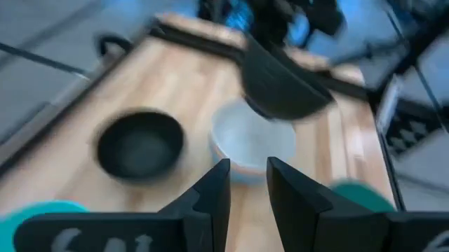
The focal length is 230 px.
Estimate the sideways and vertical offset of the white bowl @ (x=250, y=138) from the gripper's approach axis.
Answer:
3.4 cm right / 11.4 cm down.
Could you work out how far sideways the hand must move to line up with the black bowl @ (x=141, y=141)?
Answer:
17.8 cm left.
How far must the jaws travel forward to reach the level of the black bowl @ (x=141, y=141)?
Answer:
Around 31.1 cm.
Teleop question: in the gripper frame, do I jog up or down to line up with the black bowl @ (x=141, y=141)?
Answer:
Down.
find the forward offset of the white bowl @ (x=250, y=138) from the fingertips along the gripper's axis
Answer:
Around 31.0 cm.
